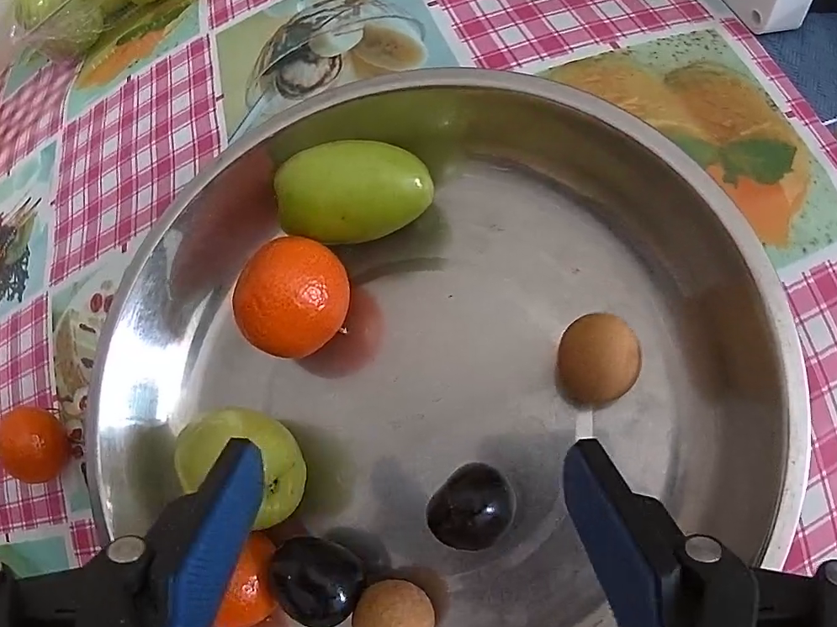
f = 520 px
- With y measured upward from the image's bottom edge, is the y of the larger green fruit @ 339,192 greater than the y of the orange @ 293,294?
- yes
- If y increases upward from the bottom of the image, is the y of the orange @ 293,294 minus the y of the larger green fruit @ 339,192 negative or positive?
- negative
